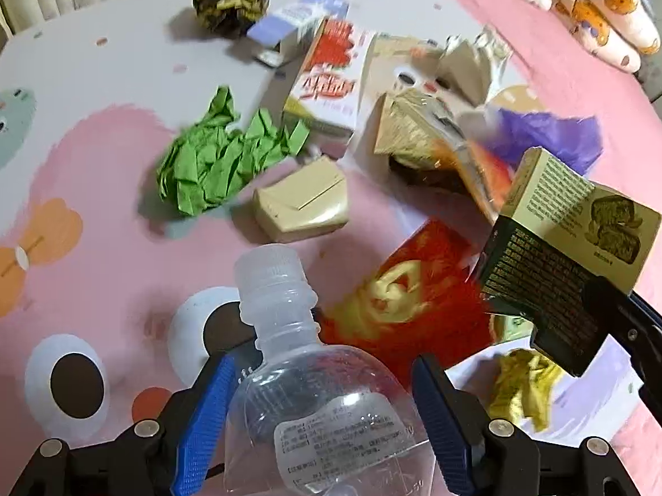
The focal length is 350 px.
What's the camera depth reading for the red-and-white carton at (330, 77)?
A: 5 inches
B: 9 inches
B
0.7 inches wide hole, the beige small carton at (302, 203) pass or not
A: Yes
B: No
B
Determine whether the red packet at (416, 305) or the beige small carton at (302, 203) is closer to the camera.
A: the red packet
B: the beige small carton
A
How far are the dark crumpled wrapper at (228, 3) and the cartoon mat at (91, 237) from each other?
A: 29 inches
B: 16 inches
C: 52 inches
D: 9 inches
D
